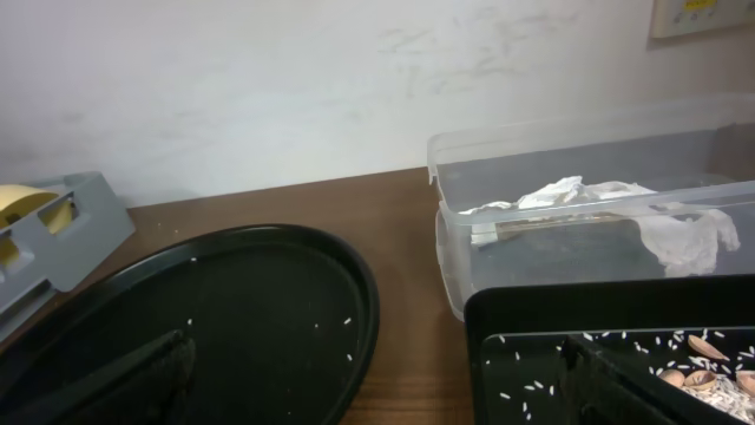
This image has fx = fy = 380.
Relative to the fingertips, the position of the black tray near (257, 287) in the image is higher.
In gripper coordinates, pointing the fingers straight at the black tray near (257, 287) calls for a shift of 12.6 cm left and 17.2 cm down.
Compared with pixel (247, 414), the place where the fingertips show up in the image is higher.
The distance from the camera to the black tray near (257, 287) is 40.9 cm.
